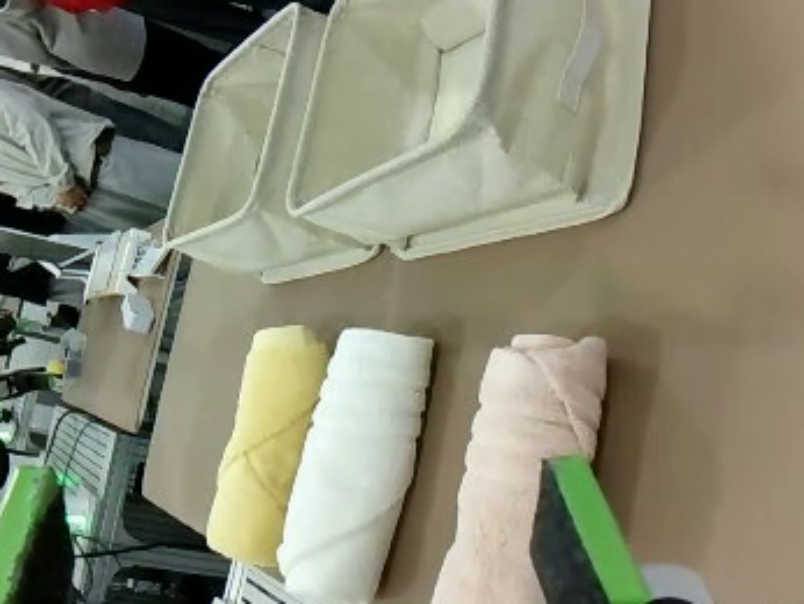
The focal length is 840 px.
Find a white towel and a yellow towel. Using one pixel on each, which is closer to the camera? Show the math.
White towel: pixel (354, 472), depth ≈ 60.1 cm
Yellow towel: pixel (282, 368), depth ≈ 76.9 cm
Depths: 60.1 < 76.9
Answer: white towel
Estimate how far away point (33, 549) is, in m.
0.112
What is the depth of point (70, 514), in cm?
226.9
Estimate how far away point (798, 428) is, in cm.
36.0
